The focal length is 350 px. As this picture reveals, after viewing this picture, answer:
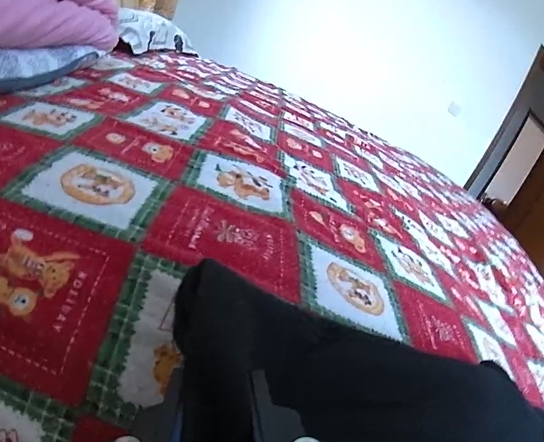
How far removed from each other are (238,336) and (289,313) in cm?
2.8

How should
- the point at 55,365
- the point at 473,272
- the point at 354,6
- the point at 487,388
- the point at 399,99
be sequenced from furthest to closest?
the point at 399,99
the point at 354,6
the point at 473,272
the point at 487,388
the point at 55,365

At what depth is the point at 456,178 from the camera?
2545 mm

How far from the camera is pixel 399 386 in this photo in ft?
0.486

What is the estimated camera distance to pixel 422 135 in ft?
7.910

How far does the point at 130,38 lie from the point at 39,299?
0.813 metres

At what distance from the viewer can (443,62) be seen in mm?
2136

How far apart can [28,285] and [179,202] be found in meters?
0.125

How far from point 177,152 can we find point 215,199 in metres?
0.078

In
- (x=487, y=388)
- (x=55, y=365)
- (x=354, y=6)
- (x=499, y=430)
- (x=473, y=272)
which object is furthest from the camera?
(x=354, y=6)

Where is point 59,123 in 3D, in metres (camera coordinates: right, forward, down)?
(-0.187, 0.271, -0.099)

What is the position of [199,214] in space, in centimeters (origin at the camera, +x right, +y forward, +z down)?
(-4.9, 23.7, -0.5)

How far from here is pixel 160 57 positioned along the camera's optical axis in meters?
0.850

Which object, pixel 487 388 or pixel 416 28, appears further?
pixel 416 28

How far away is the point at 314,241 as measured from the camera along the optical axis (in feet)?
0.915

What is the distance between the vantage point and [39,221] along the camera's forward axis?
0.162 meters

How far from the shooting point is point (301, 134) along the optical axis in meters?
0.648

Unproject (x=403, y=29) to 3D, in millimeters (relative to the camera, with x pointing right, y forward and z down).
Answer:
(936, 2045, -1349)

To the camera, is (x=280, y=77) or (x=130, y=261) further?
(x=280, y=77)

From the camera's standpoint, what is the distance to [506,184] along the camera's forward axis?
3991 mm

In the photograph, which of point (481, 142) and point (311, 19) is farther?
point (481, 142)

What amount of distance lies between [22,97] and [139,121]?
0.466 feet

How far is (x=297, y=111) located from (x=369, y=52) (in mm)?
1618
